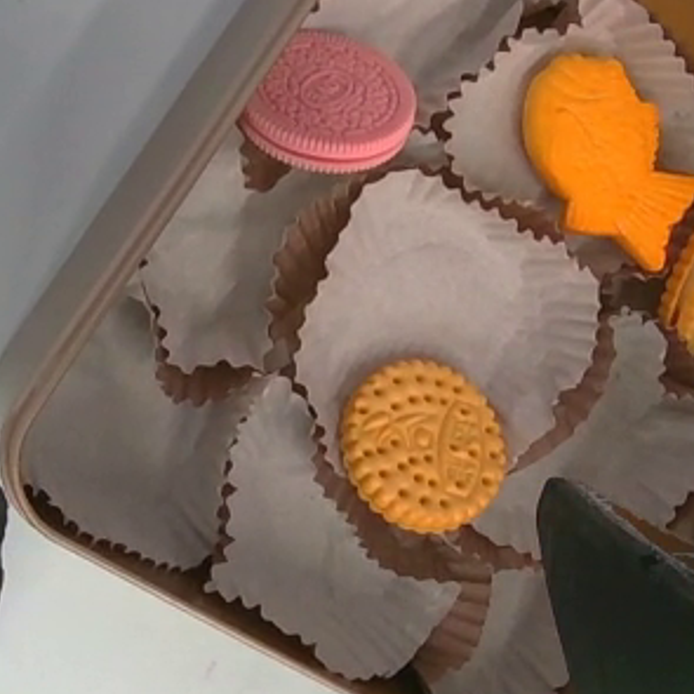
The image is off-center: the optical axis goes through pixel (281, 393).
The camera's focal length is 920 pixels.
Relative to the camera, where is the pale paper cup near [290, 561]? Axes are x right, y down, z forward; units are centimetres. (0.3, 4.6, 25.0)
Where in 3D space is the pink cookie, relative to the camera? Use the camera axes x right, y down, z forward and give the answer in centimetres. (1.2, -6.8, 21.6)
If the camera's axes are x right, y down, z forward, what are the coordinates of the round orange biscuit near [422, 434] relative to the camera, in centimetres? (3.9, 1.1, 25.1)
